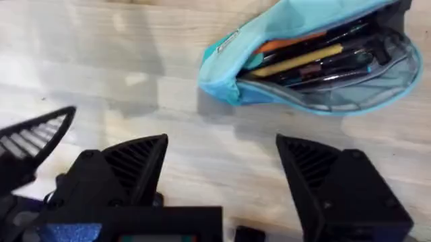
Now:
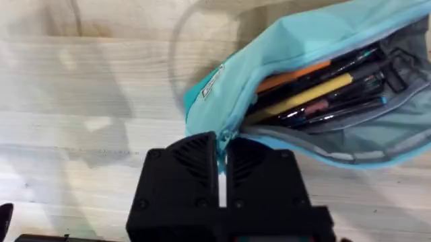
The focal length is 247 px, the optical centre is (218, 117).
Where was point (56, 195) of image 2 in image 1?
[94, 140]
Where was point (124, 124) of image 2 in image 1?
[157, 81]
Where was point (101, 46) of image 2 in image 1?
[146, 12]
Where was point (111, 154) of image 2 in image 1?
[143, 107]
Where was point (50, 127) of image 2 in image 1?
[97, 79]
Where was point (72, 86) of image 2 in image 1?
[119, 45]
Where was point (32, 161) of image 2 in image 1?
[80, 108]
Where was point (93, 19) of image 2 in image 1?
out of view
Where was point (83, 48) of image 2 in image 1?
[132, 13]
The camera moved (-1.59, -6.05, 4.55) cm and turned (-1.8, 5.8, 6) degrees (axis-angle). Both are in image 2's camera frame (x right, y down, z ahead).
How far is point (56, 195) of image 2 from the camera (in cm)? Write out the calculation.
Same point in image 1: (94, 140)
Lens distortion: small
Without the rotation = (94, 140) rotated by (1.8, -5.8, -6) degrees = (64, 148)
Parallax in y = 148 - 195 = -47 px
Pixels from centre = 148 - 117 = 31 px
Depth = (focal length * move down - pixels from centre * move ahead) / parallax = (247 * (-6.05) - 31 * 4.55) / (-47) = (-1494.35 - 141.05) / (-47) = -1635.4 / (-47) = 34.8 cm
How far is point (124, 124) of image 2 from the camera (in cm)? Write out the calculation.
Same point in image 1: (157, 81)
Lens distortion: small
Without the rotation = (157, 81) rotated by (1.8, -5.8, -6) degrees = (125, 80)
Parallax in y = 80 - 124 = -44 px
Pixels from centre = 80 - 117 = -37 px
Depth = (focal length * move down - pixels from centre * move ahead) / parallax = (247 * (-6.05) - (-37) * 4.55) / (-44) = (-1494.35 - (-168.35)) / (-44) = -1326 / (-44) = 30.1 cm
